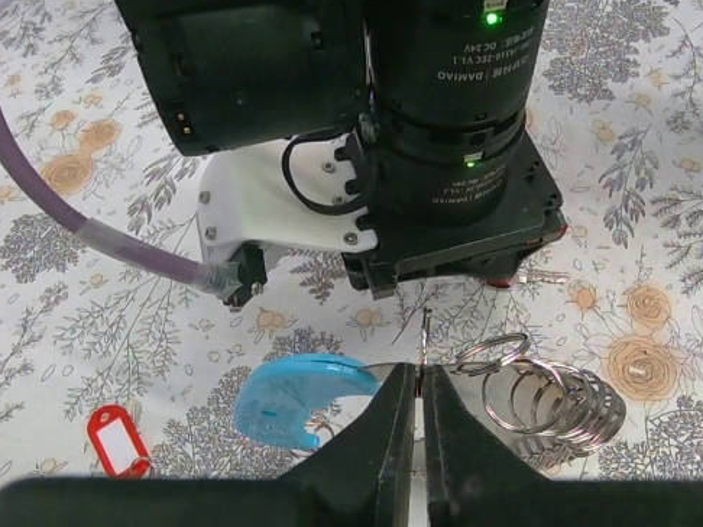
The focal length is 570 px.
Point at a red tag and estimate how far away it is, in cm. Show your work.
Position in the image: (113, 433)
Opposite edges: (97, 454), (138, 433)
Span in the image = √((138 - 97)² + (454 - 433)²) = 46 px
Physical span ≈ 2.3 cm
Distance from the camera = focal length × physical span / span in the image = 570 × 2.3 / 46 = 28.5 cm
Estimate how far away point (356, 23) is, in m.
0.151
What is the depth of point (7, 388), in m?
0.322
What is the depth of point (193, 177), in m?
0.394
